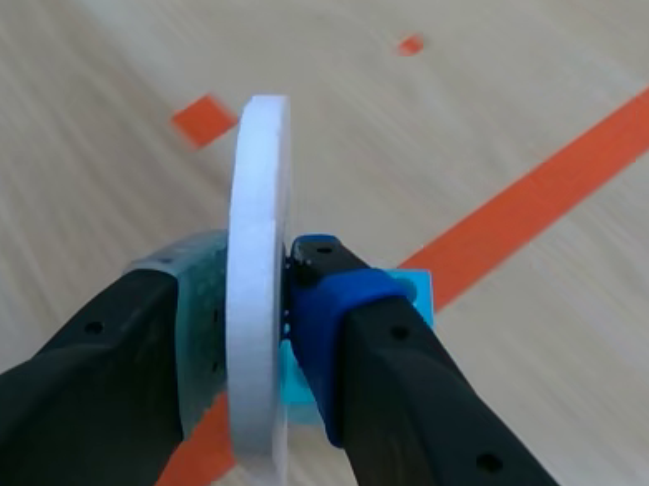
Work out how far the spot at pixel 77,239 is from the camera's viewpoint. Approx. 21.5 cm.
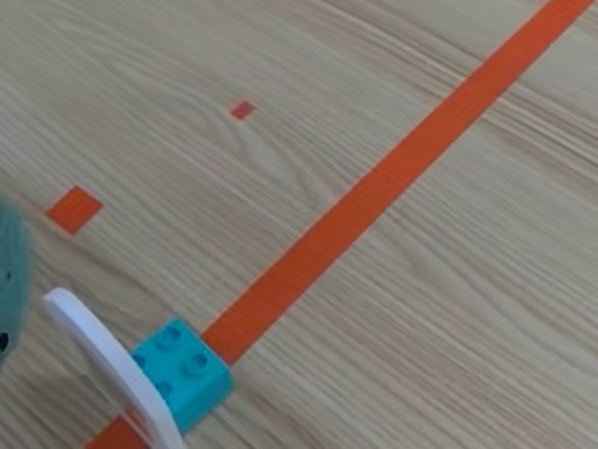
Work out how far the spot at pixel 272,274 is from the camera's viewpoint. Approx. 35.0 cm.
